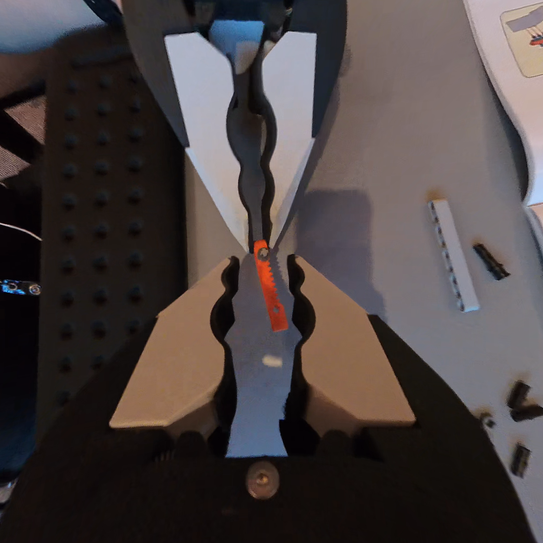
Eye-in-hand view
estimated depth of the surface at 196,134 = 131 mm
more distant: the surface at 426,381 or the surface at 105,245 = The surface at 105,245
the surface at 512,436 depth (from camera) = 159 mm
depth reading for the surface at 458,237 = 179 mm
the surface at 512,436 distance from the surface at 458,237 = 120 mm
straight-line distance the surface at 196,134 to the surface at 58,375 = 170 mm
